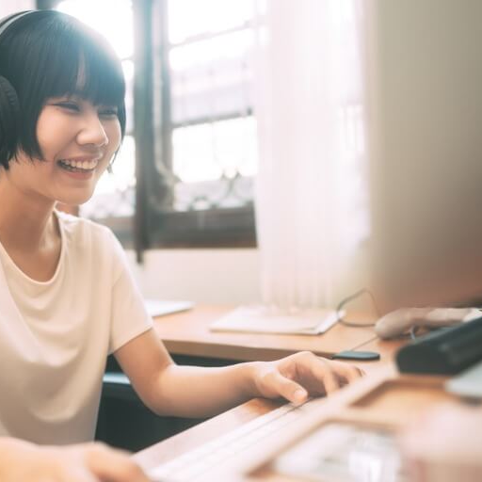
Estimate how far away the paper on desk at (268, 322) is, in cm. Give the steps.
Endpoints: (220, 317), (337, 322)
Actual size ≈ 24.8 cm
Size in the image = √((337 - 220)² + (322 - 317)²) = 117 px
Focal length ≈ 580 px
Depth = focal length · actual size / size in the image = 580 · 24.8 / 117 = 122.9 cm
